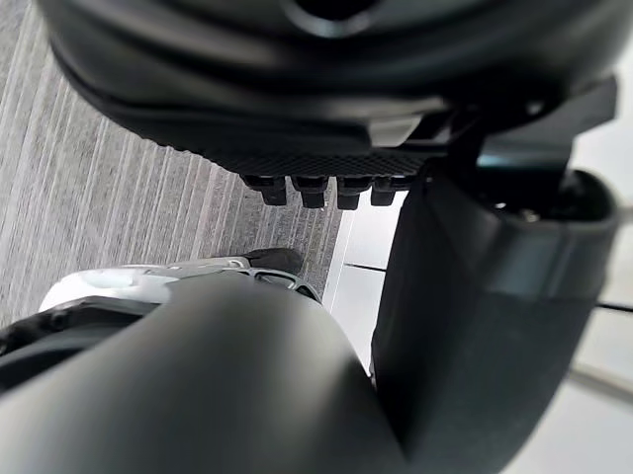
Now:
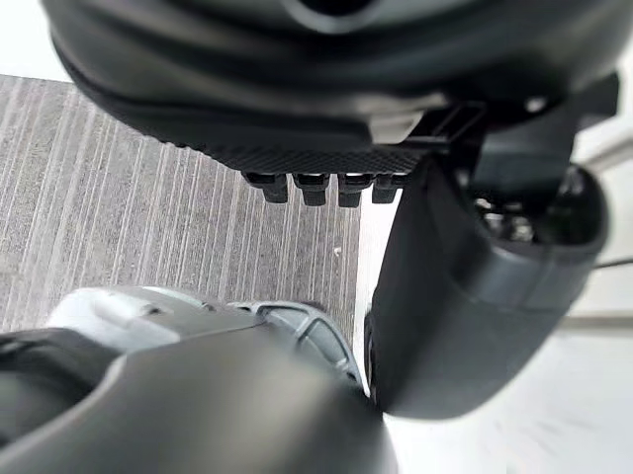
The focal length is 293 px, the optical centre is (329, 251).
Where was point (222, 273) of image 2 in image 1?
[203, 208]
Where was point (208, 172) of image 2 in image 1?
hidden
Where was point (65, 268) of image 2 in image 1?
[35, 175]
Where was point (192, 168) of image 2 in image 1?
hidden
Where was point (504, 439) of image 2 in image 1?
hidden
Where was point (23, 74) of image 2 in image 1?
out of view
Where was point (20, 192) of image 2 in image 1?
out of view
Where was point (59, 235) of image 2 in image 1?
[29, 138]
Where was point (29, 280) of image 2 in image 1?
out of view
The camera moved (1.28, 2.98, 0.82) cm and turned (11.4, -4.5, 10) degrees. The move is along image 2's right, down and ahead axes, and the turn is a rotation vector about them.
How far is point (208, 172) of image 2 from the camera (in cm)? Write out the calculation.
Same point in image 1: hidden, so can't triangulate
Depth by eye ~ 62.9 cm
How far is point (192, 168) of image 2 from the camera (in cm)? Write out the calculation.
Same point in image 1: hidden, so can't triangulate
Depth by eye ~ 62.6 cm
